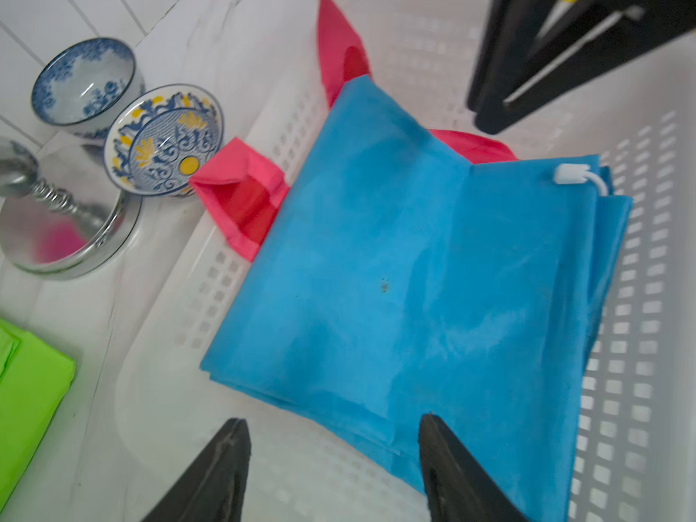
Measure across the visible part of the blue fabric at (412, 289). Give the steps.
True span ≈ 19.7 cm
Edges: (266, 239), (587, 350)
Apparent span = √((587 − 266)² + (350 − 239)²) = 340 px
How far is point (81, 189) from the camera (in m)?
0.310
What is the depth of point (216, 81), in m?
0.360
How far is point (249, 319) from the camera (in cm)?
18.7
